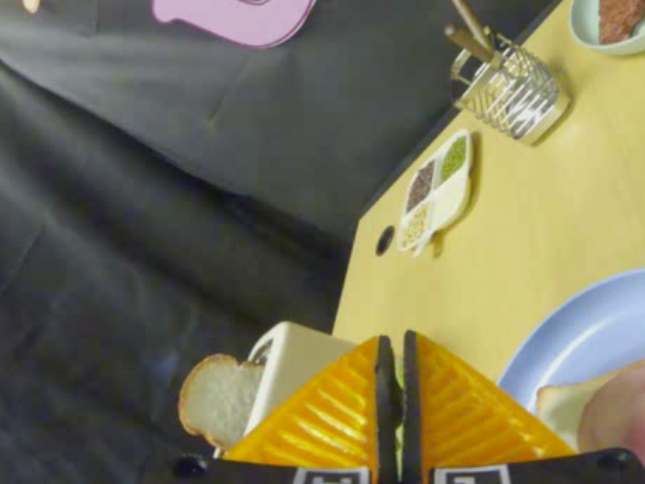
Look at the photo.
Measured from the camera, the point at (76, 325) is 78.8 cm away.
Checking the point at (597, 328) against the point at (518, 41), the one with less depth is the point at (597, 328).
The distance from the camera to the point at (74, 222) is 85.5 cm.
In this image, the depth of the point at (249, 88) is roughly 83.2 cm.
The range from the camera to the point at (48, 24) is 80.2 cm.
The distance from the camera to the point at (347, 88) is 78.8 cm.
